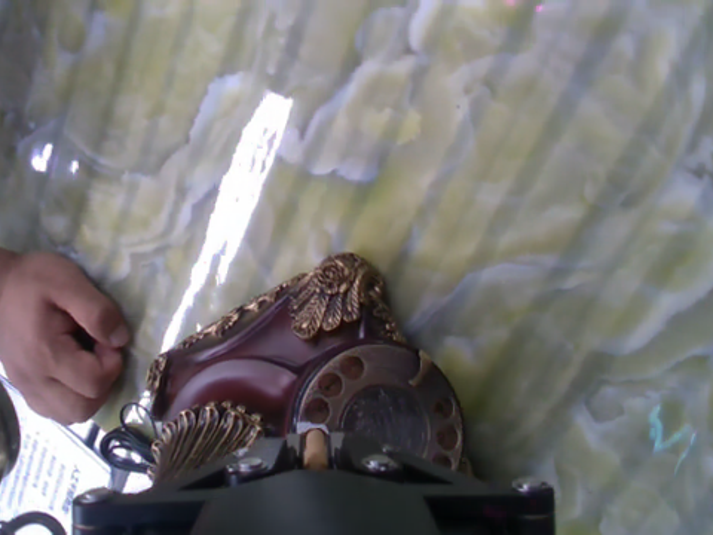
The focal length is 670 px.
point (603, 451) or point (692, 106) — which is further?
point (603, 451)

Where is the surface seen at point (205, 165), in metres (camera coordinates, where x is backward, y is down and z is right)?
(-0.433, -0.066, -0.098)

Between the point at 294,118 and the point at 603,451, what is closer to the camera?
the point at 603,451

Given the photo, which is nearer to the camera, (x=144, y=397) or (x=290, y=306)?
(x=290, y=306)

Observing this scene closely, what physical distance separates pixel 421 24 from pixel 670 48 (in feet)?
0.40

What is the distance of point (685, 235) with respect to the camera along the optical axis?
32.5 centimetres

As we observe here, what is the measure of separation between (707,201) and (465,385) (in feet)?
0.50

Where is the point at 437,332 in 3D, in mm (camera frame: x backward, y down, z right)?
(-385, 37, 46)

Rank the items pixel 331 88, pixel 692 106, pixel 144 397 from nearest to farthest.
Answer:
pixel 692 106, pixel 331 88, pixel 144 397

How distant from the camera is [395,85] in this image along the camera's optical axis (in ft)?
1.22

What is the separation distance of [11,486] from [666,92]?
22.60 inches

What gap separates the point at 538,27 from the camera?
336 millimetres

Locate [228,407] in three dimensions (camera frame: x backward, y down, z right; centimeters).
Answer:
(-33.5, 7.0, -6.5)

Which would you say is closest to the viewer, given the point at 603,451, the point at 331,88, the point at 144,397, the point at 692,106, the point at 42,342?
the point at 692,106

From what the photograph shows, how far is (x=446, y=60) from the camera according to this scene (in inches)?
14.07

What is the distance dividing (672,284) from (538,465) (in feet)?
0.40

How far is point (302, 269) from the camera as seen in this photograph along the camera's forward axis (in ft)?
1.36

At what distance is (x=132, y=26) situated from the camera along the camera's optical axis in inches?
17.33

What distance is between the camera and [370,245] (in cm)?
39.4

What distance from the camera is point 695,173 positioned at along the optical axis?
31.8 cm

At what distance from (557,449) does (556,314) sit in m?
0.07

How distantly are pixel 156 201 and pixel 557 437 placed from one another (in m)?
0.29

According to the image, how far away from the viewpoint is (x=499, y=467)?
383mm
